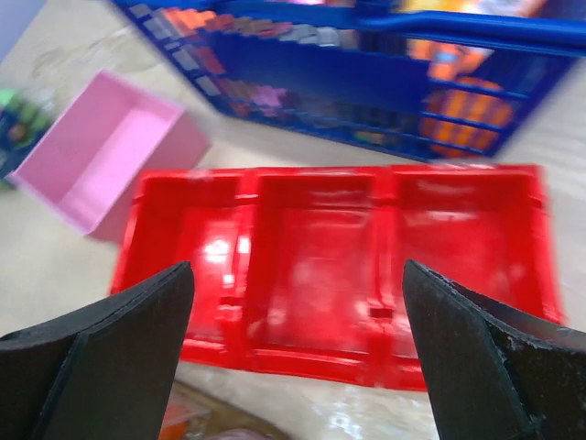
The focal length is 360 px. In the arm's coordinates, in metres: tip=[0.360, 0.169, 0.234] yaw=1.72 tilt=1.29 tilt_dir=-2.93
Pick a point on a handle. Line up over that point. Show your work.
Handle: at (554, 37)
Going straight down, the gripper lands at: (348, 331)
Offset right in the image ≈ 0.128 m
Offset up in the image ≈ 0.109 m
Image right, in the arm's axes = (cos(yaw), sin(yaw)) = (cos(1.72), sin(1.72)) = (-0.149, 0.989)
Image up, in the arm's axes = (-sin(yaw), cos(yaw)) = (-0.989, -0.149)
Move = offset right * image right + offset up * image up = 0.128 * (-0.149, 0.989) + 0.109 * (-0.989, -0.149) = (-0.127, 0.110) m
New position = tip + move = (0.360, 0.169) + (-0.127, 0.110) = (0.233, 0.279) m
Distance to move = sqrt((-0.127)^2 + 0.110^2) = 0.168 m
Lined up before moving (within 0.02 m)? 0.168 >= 0.02, so no
